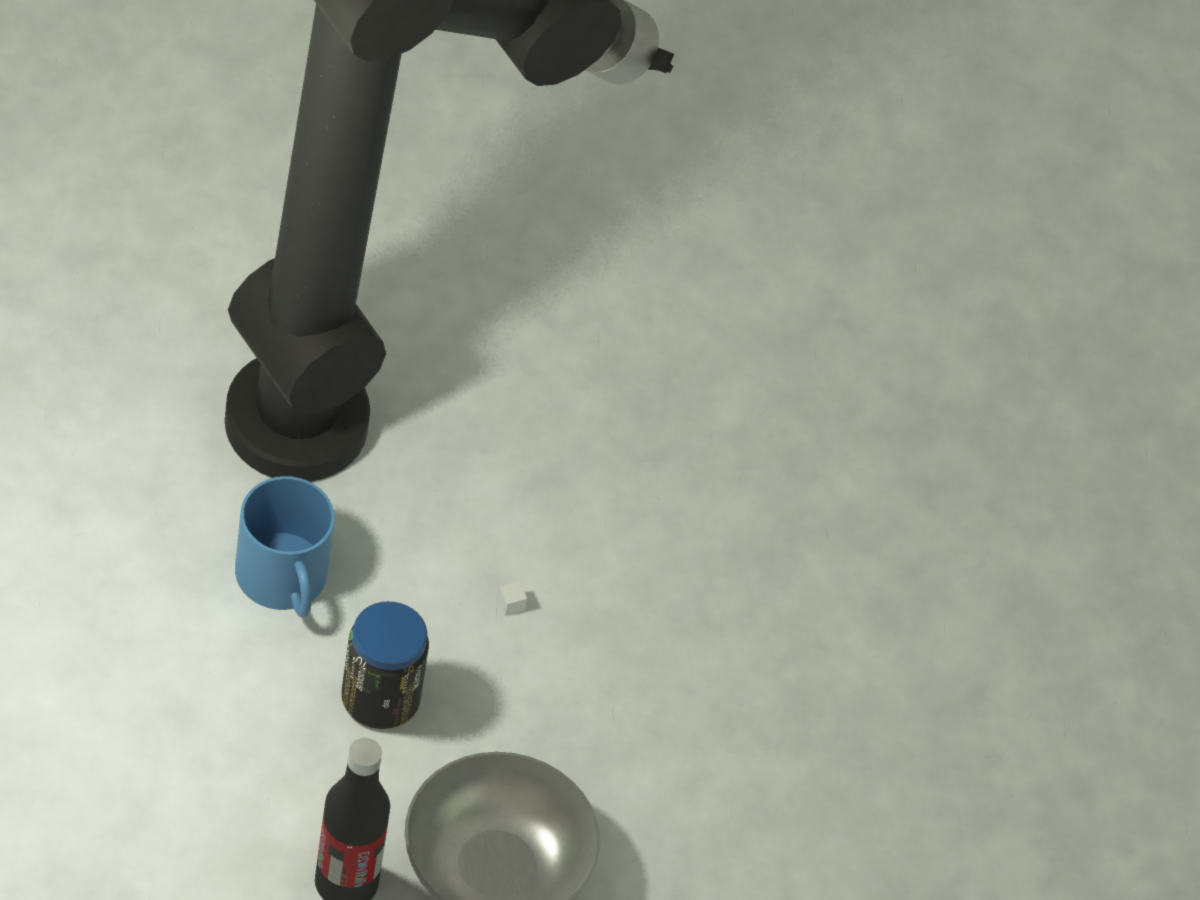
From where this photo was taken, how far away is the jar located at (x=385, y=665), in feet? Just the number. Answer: 16.9
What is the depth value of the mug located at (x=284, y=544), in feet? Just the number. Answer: 17.5
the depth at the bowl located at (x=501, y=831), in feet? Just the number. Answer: 17.0
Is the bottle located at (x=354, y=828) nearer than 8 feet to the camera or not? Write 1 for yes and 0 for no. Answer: 0
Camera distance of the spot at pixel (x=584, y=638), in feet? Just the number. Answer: 17.4
